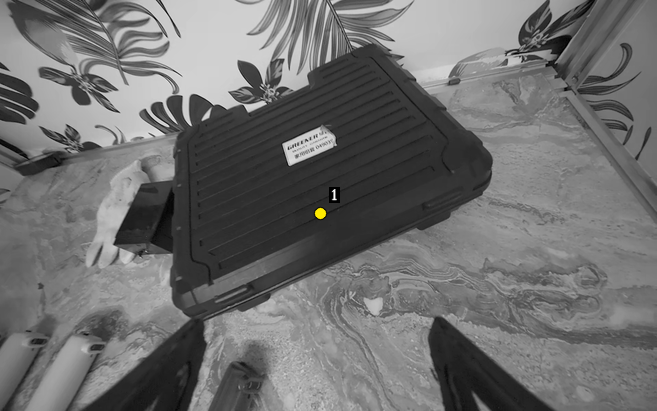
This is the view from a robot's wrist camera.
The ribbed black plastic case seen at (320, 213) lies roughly 0.152 m from the fingertips.
